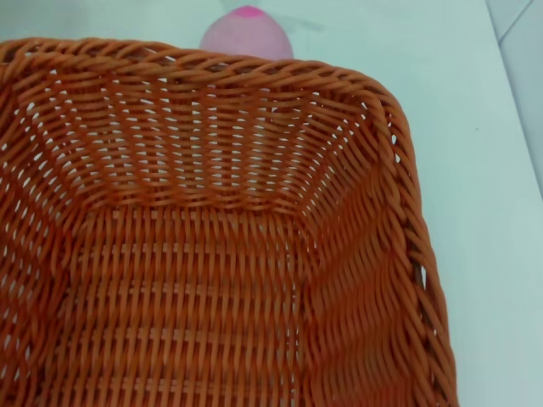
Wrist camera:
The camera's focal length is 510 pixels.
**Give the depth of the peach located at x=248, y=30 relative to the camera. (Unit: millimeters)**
352 mm.

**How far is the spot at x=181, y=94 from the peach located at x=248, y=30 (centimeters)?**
11 cm.

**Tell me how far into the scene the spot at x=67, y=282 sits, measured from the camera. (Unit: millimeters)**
312 mm.

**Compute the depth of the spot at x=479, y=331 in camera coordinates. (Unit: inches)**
14 in.

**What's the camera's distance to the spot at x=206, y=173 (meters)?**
0.33 m.

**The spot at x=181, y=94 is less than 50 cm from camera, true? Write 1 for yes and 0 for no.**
1

